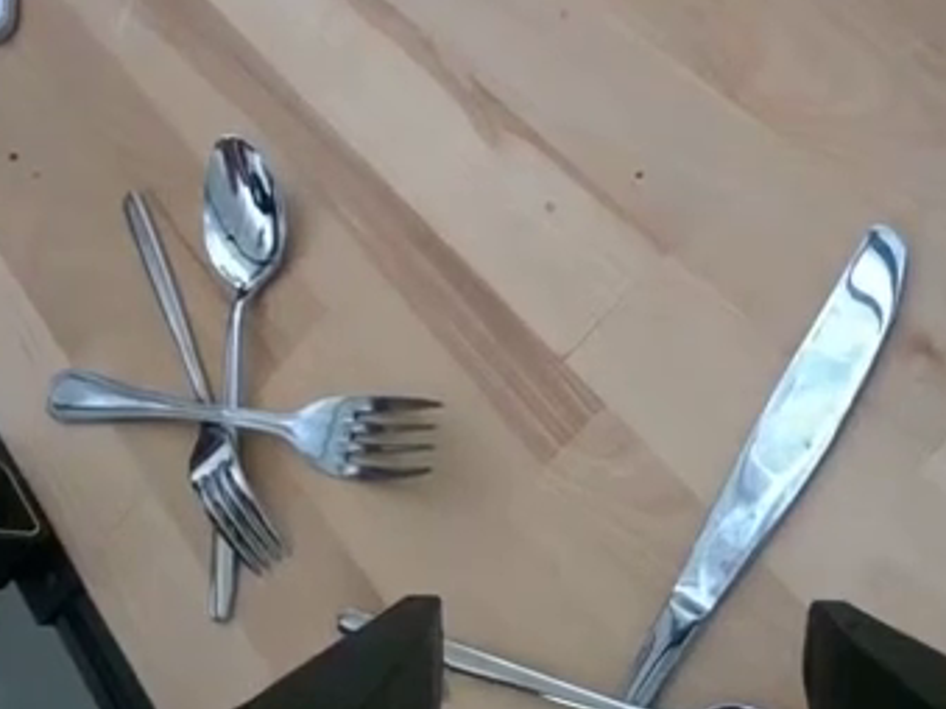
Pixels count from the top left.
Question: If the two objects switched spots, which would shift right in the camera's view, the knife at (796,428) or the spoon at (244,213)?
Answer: the spoon

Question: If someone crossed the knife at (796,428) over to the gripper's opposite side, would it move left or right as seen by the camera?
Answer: left

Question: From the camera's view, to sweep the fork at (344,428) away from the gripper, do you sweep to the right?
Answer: no

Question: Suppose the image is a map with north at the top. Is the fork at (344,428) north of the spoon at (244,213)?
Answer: no

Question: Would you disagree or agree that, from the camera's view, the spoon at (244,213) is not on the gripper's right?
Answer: agree

